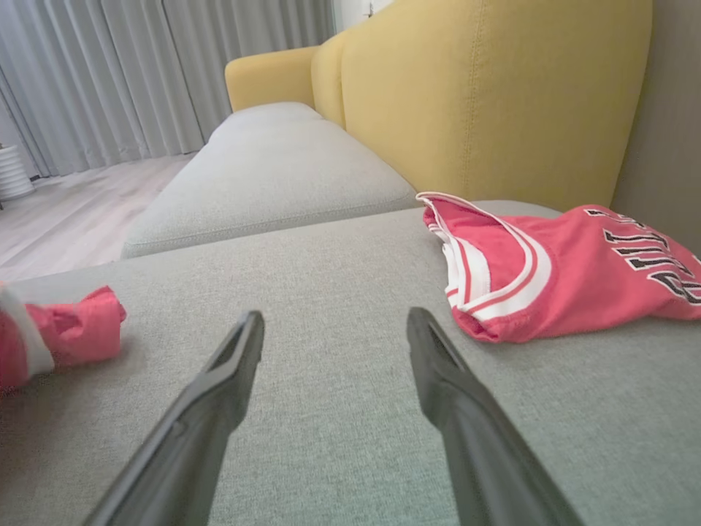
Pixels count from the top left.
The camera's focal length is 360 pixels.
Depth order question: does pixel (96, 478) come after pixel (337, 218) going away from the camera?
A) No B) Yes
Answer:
A) No
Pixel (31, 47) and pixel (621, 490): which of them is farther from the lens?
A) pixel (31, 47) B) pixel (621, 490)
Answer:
A) pixel (31, 47)
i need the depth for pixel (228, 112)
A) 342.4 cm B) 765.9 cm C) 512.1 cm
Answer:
A) 342.4 cm
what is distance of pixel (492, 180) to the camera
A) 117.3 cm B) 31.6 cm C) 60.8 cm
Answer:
C) 60.8 cm
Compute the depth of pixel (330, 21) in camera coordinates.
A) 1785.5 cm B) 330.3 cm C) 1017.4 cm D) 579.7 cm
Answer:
B) 330.3 cm
